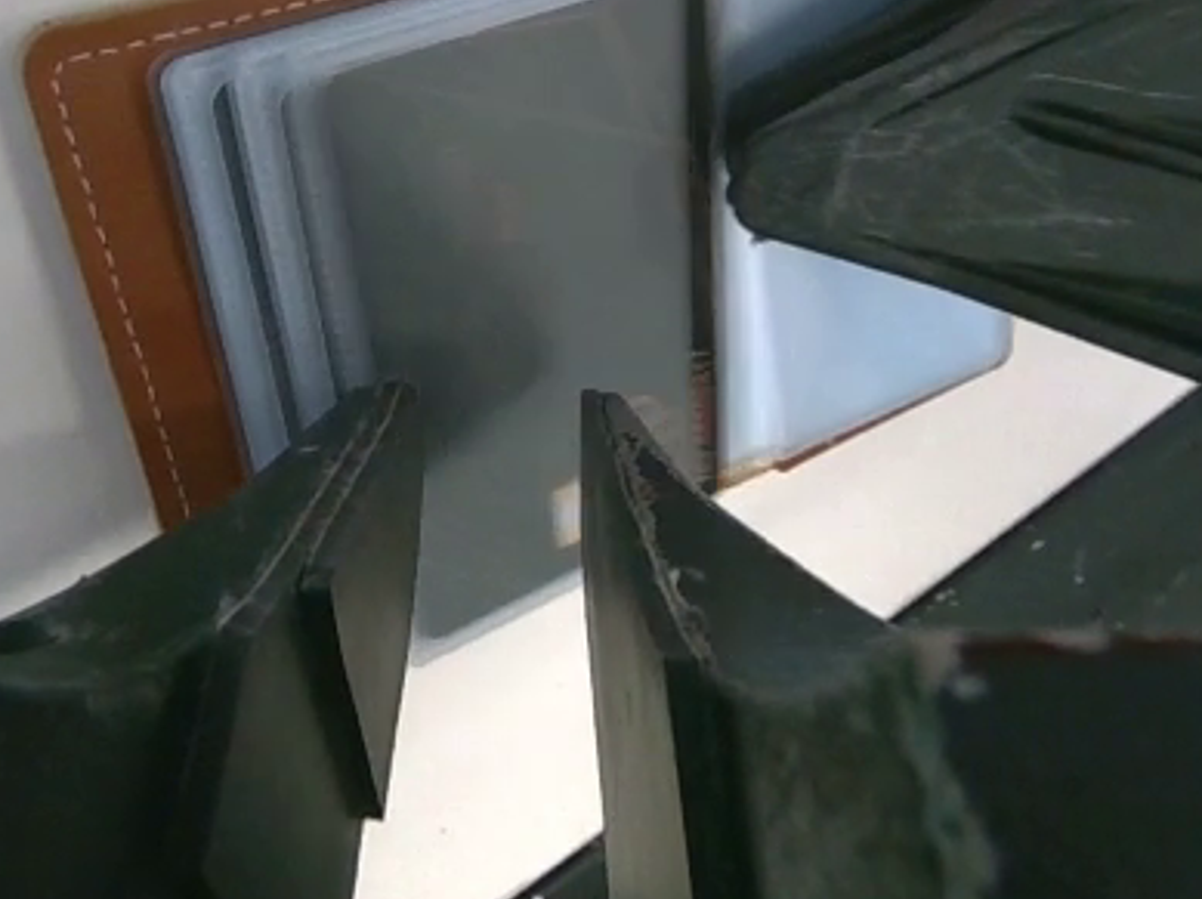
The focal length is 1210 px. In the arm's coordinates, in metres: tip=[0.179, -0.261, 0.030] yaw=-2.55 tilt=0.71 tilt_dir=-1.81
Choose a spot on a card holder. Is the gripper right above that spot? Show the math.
Card holder: at (91, 66)
Going straight down, the gripper lands at: (478, 387)
Error right in the image ≈ -0.039 m
Error up in the image ≈ 0.044 m
Image right, in the arm's axes = (cos(yaw), sin(yaw)) = (cos(-2.55), sin(-2.55)) = (-0.830, -0.558)
Image up, in the arm's axes = (-sin(yaw), cos(yaw)) = (0.558, -0.830)
Move = error right × image right + error up × image up = -0.039 × (-0.830, -0.558) + 0.044 × (0.558, -0.830) = (0.057, -0.015) m
New position = tip + move = (0.179, -0.261) + (0.057, -0.015) = (0.236, -0.276) m
Length of the move = √(0.057² + (-0.015)²) = 0.059 m
Lined up (within 0.02 m)? 0.059 ≥ 0.02, so no
